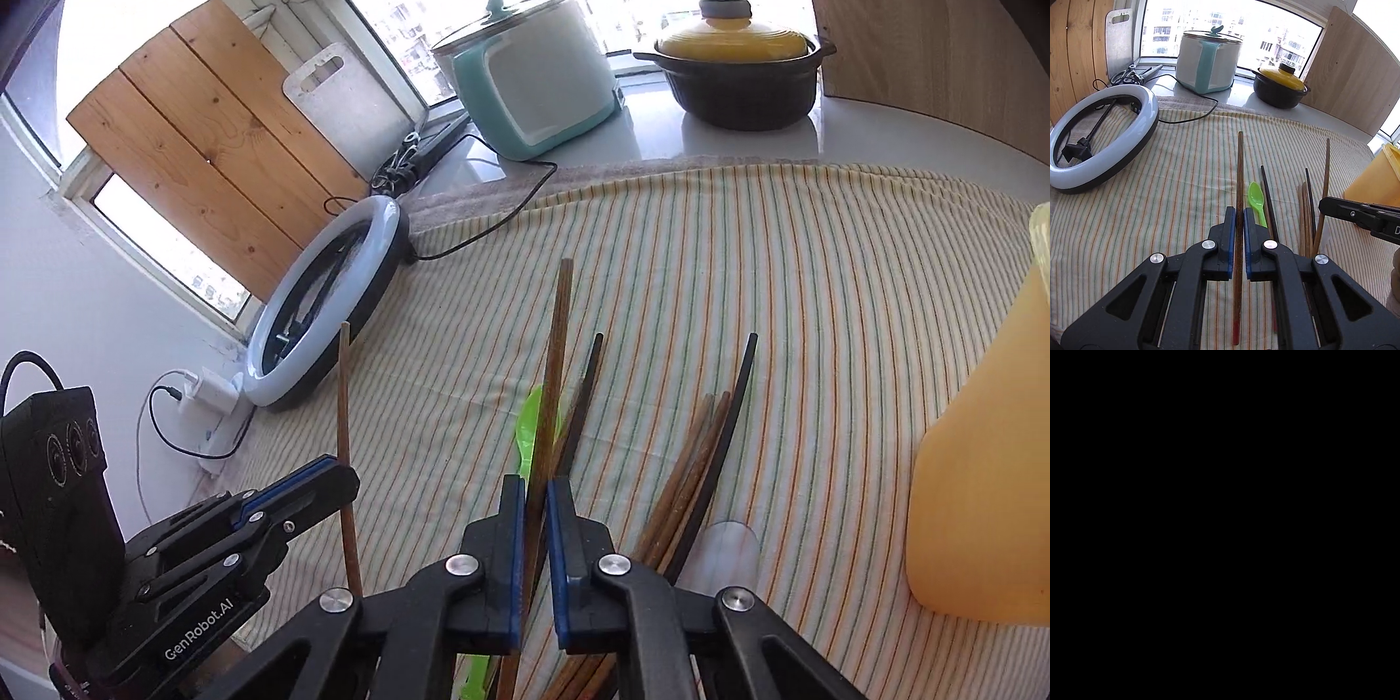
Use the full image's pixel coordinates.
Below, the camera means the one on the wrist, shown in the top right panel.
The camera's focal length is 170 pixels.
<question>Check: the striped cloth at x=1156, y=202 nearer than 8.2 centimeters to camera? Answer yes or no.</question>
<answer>No</answer>
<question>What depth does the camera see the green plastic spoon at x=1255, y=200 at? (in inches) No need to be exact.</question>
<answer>9 inches</answer>
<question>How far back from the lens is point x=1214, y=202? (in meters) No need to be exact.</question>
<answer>0.22 meters</answer>
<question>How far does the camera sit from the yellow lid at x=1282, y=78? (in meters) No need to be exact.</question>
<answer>0.37 meters</answer>
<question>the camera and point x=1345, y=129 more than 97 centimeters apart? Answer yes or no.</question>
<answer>No</answer>
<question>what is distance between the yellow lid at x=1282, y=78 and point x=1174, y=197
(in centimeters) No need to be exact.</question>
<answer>39 centimeters</answer>
